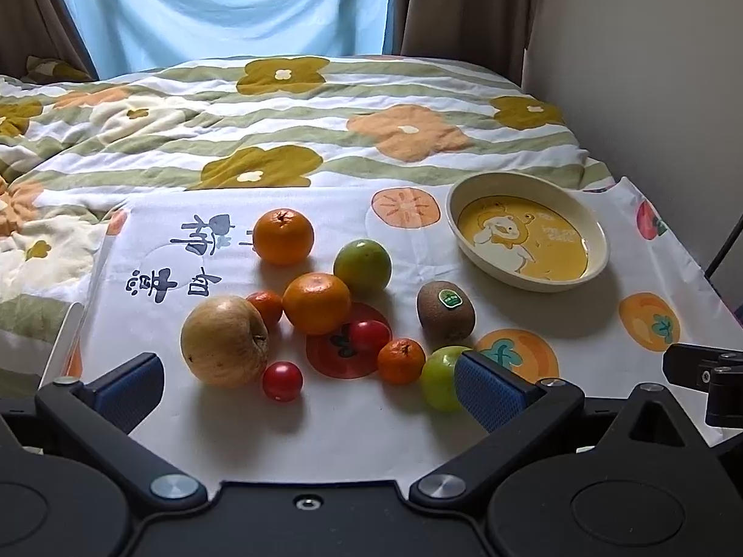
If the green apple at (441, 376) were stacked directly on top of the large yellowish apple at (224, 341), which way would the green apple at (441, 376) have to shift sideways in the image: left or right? left
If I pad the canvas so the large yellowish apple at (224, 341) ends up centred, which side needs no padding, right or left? right
